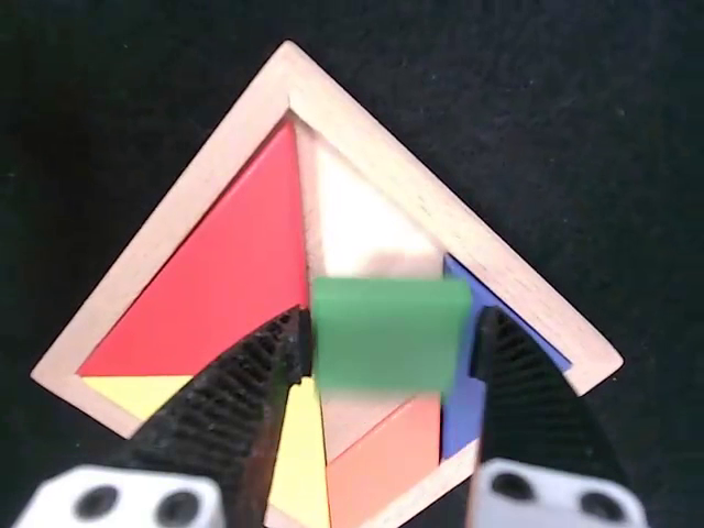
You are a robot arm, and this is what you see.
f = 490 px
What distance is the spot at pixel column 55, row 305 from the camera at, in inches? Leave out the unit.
5.7
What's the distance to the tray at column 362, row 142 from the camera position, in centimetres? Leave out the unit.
12.3
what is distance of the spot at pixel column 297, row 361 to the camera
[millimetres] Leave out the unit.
121
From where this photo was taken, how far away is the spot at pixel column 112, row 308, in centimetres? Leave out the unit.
14.2
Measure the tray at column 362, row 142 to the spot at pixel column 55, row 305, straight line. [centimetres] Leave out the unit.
10.0
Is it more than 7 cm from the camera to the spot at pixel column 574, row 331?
yep
